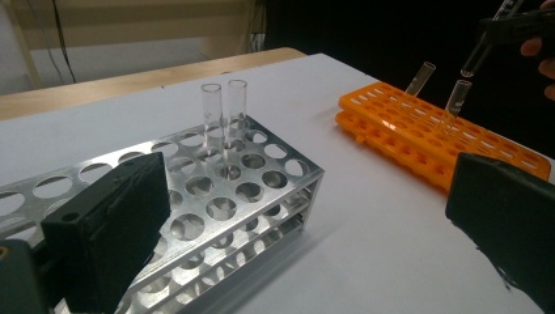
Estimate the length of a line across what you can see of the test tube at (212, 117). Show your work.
Actual size ≈ 4.4 cm
Opposite edges: (210, 83), (214, 140)
Size in the image = √((214 - 210)² + (140 - 83)²) = 57 px
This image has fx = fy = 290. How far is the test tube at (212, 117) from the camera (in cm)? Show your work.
Distance = focal length · actual size / size in the image = 290 · 4.4 / 57 = 22.4 cm
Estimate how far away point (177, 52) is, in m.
2.201
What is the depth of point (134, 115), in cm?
36.1
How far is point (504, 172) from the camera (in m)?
0.072
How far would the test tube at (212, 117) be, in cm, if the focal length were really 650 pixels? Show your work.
Distance = focal length · actual size / size in the image = 650 · 4.4 / 57 = 50.2 cm
